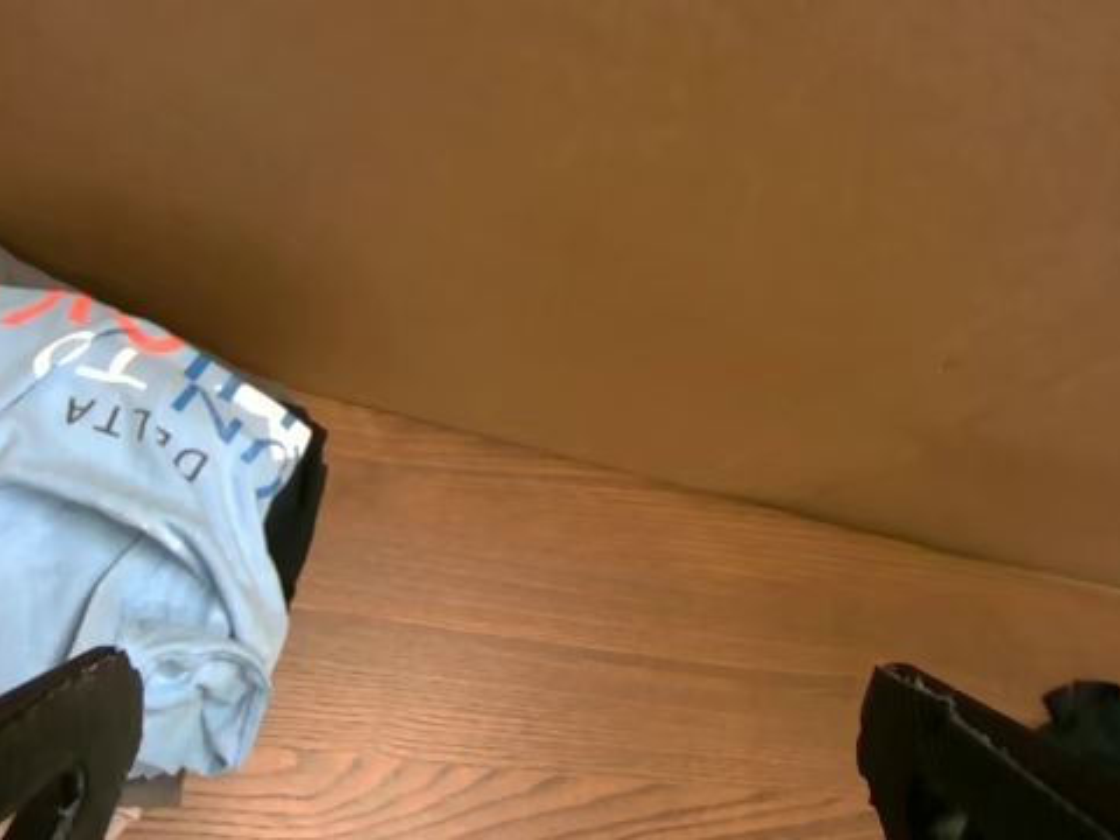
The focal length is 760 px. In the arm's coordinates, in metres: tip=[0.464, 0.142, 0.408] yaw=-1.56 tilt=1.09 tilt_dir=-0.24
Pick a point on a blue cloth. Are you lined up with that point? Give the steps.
Blue cloth: pixel (26, 467)
Where the gripper would land, going straight down: below the image
Error right in the image ≈ -0.104 m
Error up in the image ≈ 0.126 m
Image right, in the arm's axes = (cos(yaw), sin(yaw)) = (cos(-1.56), sin(-1.56)) = (0.011, -1.000)
Image up, in the arm's axes = (-sin(yaw), cos(yaw)) = (1.000, 0.011)
Move = error right * image right + error up * image up = -0.104 * (0.011, -1.000) + 0.126 * (1.000, 0.011) = (0.125, 0.105) m
Target = tip + move = (0.464, 0.142) + (0.125, 0.105) = (0.589, 0.247) m
Distance to move = sqrt(0.125^2 + 0.105^2) = 0.163 m
Lined up (within 0.02 m)? 0.163 >= 0.02, so no
